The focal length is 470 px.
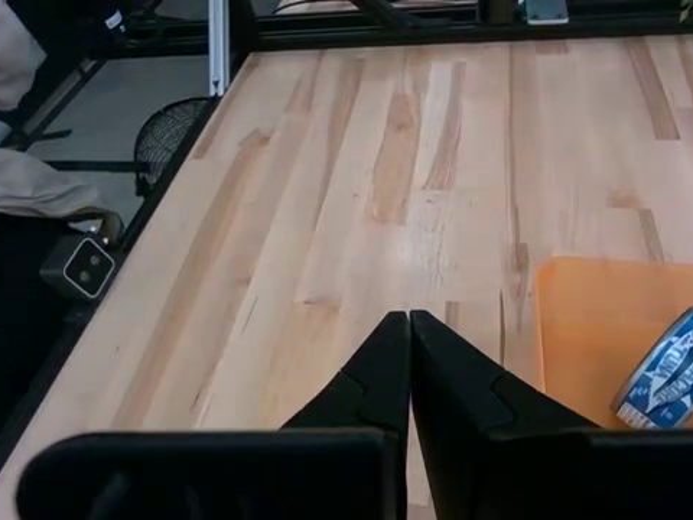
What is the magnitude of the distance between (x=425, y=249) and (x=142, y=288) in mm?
267

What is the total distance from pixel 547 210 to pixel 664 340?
19.6 centimetres

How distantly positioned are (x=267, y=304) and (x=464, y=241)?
182 mm

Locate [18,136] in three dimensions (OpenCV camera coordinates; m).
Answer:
(-1.522, -0.573, 2.237)

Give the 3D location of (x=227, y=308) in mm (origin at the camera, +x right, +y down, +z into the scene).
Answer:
(-104, 42, 420)

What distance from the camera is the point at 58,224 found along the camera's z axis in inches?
20.13

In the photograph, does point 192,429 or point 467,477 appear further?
point 192,429

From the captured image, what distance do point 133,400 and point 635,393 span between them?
35.6 cm

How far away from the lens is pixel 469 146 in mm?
493

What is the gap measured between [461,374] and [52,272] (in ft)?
1.408

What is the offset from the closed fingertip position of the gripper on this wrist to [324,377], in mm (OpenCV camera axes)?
(-33, 73, 254)

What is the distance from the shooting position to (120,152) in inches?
81.12

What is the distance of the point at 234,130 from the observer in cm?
58.3

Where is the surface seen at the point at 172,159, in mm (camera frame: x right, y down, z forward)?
(-207, -120, 569)

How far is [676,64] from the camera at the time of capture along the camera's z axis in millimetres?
520

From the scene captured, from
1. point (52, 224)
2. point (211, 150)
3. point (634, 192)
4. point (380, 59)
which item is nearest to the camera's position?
point (634, 192)

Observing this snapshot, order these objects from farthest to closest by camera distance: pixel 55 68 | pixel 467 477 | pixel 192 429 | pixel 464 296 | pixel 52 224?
pixel 55 68
pixel 52 224
pixel 464 296
pixel 192 429
pixel 467 477

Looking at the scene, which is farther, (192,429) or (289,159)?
(289,159)

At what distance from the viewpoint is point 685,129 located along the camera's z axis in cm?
45.5

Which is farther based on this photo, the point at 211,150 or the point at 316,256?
the point at 211,150

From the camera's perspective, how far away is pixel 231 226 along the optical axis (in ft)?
1.581

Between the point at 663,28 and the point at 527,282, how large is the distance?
0.426 meters

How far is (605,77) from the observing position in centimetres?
52.7

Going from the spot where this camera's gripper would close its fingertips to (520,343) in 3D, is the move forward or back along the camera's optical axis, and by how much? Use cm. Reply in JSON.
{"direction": "forward", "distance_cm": 24.2}

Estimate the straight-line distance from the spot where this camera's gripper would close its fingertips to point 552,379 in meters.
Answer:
0.263

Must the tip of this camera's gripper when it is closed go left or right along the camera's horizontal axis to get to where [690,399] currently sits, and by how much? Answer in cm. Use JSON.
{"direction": "right", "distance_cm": 16.4}

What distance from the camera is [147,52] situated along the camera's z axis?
2.453 feet
